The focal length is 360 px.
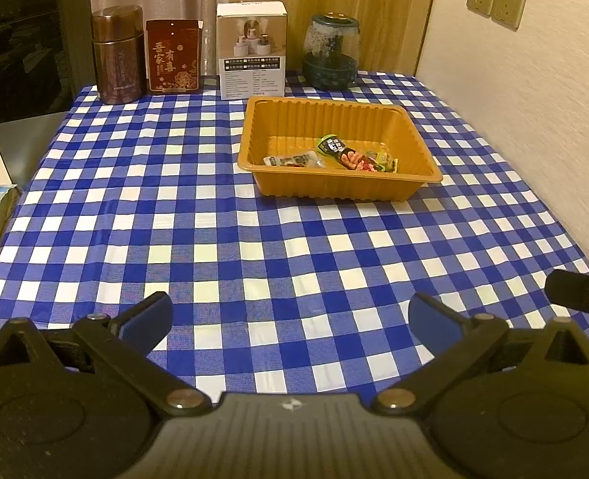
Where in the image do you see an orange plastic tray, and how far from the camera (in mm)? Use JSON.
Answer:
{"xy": [411, 143], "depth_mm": 527}

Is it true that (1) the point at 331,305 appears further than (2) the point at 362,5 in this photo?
No

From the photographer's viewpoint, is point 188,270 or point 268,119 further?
point 268,119

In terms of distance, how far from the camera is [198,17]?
132.8cm

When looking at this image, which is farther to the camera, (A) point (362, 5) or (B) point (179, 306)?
(A) point (362, 5)

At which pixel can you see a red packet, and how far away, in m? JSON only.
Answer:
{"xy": [172, 56], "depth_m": 0.620}

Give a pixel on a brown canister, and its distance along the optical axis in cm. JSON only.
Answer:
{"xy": [117, 51], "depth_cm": 56.5}

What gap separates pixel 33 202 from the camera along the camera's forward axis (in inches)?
16.88

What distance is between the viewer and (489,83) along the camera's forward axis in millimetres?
620

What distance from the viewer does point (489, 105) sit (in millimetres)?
635

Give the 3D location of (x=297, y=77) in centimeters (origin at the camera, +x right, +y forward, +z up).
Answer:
(0.7, 77.6, 37.3)

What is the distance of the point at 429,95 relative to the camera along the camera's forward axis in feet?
2.599

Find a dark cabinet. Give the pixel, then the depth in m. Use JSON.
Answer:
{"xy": [30, 46], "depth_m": 0.624}

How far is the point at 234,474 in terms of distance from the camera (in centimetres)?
4.5

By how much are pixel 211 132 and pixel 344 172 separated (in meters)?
0.282

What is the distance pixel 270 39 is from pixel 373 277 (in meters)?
0.484

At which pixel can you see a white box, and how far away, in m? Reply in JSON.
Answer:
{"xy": [252, 46], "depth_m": 0.611}

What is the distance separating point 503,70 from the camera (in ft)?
1.872

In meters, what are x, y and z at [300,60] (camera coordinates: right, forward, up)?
(0.014, 0.779, 0.423)

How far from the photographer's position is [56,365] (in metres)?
0.063

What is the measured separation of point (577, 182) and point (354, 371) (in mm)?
478

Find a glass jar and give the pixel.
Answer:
(331,51)

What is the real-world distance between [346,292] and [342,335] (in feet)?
0.181
